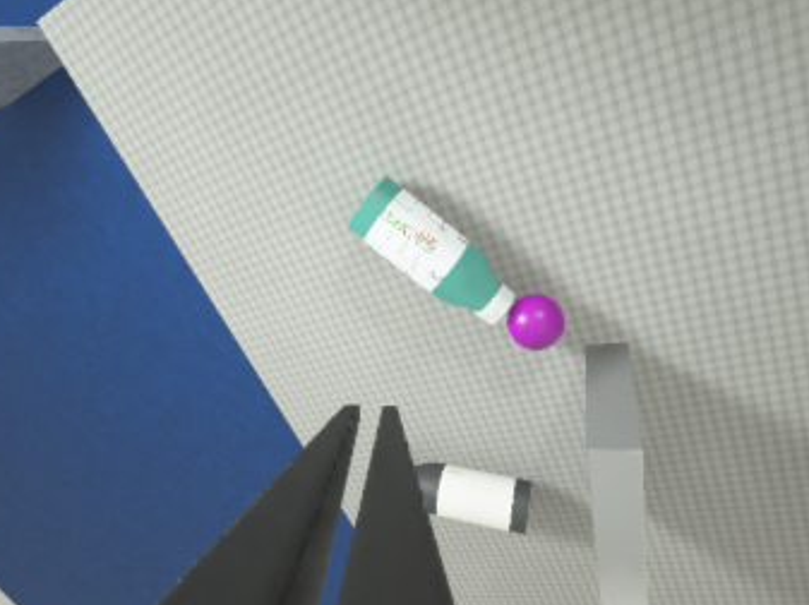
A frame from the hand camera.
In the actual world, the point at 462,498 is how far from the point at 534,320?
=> 7.9 in
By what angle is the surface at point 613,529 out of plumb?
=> 90 degrees
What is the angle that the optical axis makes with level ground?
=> 56 degrees
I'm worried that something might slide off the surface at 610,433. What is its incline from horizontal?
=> 90 degrees
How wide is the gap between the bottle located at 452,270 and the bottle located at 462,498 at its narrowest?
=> 6.8 in
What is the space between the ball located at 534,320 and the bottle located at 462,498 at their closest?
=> 6.1 in
